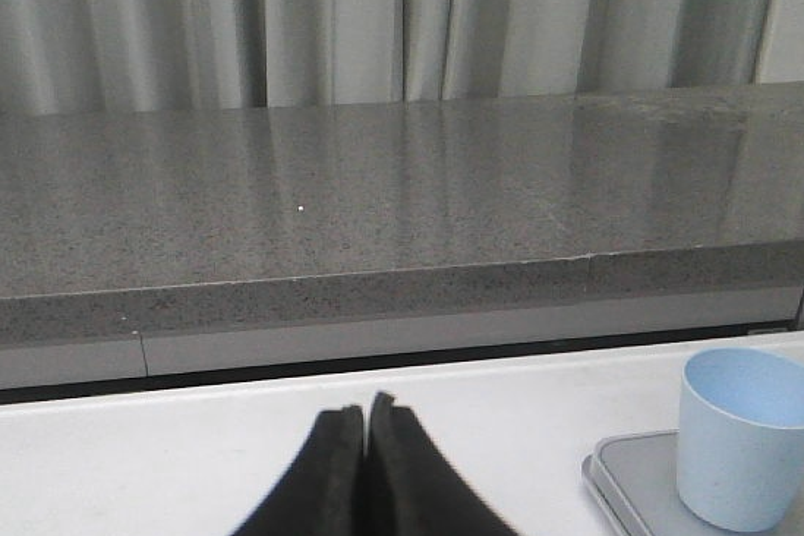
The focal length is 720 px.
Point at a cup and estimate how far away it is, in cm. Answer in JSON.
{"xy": [746, 460], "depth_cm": 36.5}
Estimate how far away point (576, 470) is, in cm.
50.0
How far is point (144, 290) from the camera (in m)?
0.55
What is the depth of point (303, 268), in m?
0.57
